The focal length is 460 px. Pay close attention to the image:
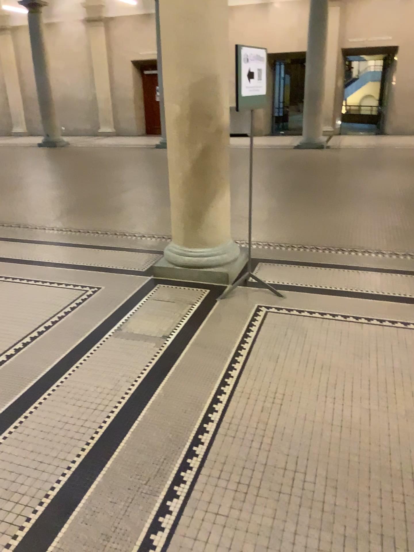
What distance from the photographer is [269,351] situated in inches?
114

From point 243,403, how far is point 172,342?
77cm

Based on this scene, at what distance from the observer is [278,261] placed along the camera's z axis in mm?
4363

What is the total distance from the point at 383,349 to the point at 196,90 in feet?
7.69

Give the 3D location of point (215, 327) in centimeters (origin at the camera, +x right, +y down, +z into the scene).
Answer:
(7, 41, 321)

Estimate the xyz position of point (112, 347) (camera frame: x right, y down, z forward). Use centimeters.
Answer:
(-62, 51, 302)

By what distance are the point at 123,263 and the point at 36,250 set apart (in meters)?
1.07

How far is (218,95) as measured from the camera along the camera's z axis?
3637 mm

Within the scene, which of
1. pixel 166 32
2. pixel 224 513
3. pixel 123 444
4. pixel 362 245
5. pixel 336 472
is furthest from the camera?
pixel 362 245

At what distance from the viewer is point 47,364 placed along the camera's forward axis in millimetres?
2828

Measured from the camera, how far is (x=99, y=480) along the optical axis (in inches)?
77.4

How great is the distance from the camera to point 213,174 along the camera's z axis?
3824 mm

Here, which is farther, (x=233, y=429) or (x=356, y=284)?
(x=356, y=284)

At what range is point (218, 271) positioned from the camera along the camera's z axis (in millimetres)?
4000

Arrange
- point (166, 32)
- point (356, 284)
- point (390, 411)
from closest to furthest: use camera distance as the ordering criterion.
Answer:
point (390, 411)
point (166, 32)
point (356, 284)

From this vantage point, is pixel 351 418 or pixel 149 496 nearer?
pixel 149 496

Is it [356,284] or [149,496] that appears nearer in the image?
[149,496]

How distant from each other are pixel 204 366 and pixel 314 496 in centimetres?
106

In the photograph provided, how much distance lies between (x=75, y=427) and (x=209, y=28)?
2938 millimetres

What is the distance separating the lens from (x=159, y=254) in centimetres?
457

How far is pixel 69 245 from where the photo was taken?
491 centimetres

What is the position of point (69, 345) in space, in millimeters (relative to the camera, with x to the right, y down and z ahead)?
(-914, 500, 3045)

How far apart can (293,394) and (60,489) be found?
1250mm
